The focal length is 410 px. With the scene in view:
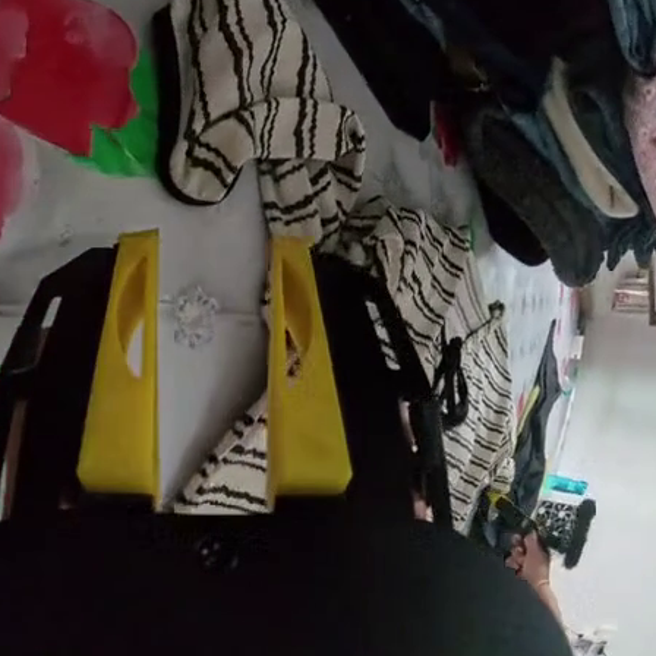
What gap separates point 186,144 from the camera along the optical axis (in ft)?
0.489

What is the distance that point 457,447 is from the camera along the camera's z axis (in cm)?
49.7

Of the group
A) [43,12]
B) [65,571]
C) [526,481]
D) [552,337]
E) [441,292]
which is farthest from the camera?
[552,337]

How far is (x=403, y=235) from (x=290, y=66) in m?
0.152

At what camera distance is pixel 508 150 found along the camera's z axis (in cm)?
41.5

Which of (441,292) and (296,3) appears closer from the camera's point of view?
(296,3)

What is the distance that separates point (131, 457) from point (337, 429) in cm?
3.6

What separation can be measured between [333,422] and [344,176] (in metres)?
0.195

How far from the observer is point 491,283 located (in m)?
0.580

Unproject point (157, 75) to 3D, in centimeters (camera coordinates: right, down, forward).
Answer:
(-7.2, -11.1, 14.8)

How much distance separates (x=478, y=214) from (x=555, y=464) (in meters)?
1.856

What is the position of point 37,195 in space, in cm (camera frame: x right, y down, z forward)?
(-10.6, -4.6, 12.0)

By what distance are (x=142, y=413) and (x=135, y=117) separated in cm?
13.7

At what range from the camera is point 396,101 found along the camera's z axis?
29.6 centimetres

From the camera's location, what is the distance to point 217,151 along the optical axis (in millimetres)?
154

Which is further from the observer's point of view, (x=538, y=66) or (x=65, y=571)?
(x=538, y=66)

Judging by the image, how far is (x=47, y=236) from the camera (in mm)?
127

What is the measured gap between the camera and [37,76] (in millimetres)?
107

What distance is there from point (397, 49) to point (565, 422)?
7.099ft

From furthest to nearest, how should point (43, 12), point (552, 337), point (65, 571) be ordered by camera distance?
point (552, 337) → point (43, 12) → point (65, 571)

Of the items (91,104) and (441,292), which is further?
(441,292)

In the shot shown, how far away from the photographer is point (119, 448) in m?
0.064

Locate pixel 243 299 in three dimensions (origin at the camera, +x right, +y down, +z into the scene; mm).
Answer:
(-44, -15, 213)
